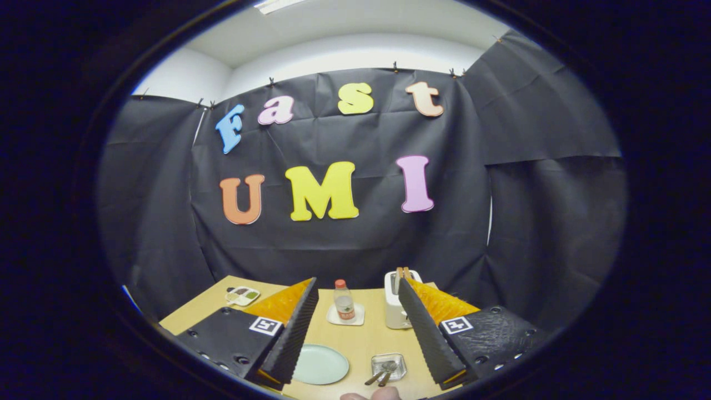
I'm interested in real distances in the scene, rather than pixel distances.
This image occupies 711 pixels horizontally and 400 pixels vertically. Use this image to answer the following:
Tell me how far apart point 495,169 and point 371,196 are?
0.651 meters

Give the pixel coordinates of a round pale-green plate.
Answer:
[320,364]

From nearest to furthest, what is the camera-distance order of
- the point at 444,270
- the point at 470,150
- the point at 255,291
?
the point at 255,291 → the point at 470,150 → the point at 444,270

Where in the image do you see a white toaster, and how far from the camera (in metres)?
(395, 303), 0.408 metres

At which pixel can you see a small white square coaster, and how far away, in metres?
(356, 319), 0.498 metres

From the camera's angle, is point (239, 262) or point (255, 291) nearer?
point (255, 291)

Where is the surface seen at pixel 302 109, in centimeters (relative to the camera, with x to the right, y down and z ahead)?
(-31.3, -57.6, 80.0)

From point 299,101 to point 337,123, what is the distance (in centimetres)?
29.2

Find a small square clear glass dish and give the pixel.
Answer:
(389, 366)

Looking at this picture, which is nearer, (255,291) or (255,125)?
(255,291)

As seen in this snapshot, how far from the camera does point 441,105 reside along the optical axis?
2.542ft

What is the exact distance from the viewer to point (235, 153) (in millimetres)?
799

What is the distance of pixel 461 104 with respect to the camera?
2.406 feet

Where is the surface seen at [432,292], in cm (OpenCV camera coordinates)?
(5.3, 7.5, 10.7)

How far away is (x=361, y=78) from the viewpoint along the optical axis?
0.800m

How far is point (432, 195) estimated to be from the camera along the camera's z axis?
808mm

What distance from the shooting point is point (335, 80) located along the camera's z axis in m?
0.798

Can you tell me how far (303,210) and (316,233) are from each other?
143 millimetres

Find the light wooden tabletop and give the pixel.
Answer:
(366, 344)

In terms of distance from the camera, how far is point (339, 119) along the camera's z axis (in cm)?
80.8

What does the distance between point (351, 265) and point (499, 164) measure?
92.4cm

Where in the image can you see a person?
(376, 397)

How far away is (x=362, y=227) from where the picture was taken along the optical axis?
32.50 inches
